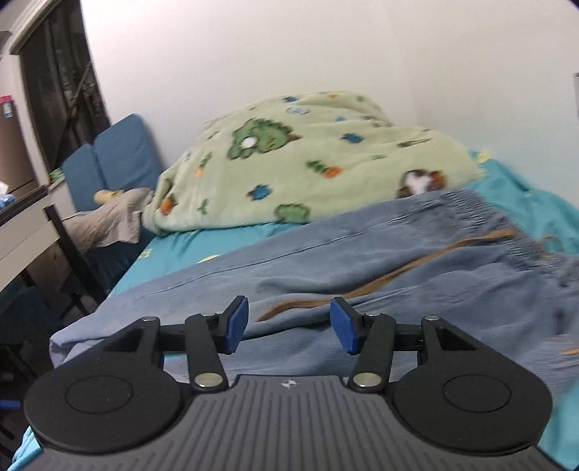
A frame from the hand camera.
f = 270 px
deeper of the grey cloth at (108, 221) and point (488, 262) ... the grey cloth at (108, 221)
point (426, 98) / the grey cloth at (108, 221) distance ... 1314 millimetres
camera-to-point (239, 117) distance ... 772 millimetres
nearer item, point (459, 294) vs point (426, 98) ... point (459, 294)
point (267, 55) depth from viewpoint ... 975 millimetres
point (267, 55)–point (239, 117) distance ... 462 millimetres
depth to point (443, 208) ... 334 millimetres
point (480, 297) depth ... 206 millimetres
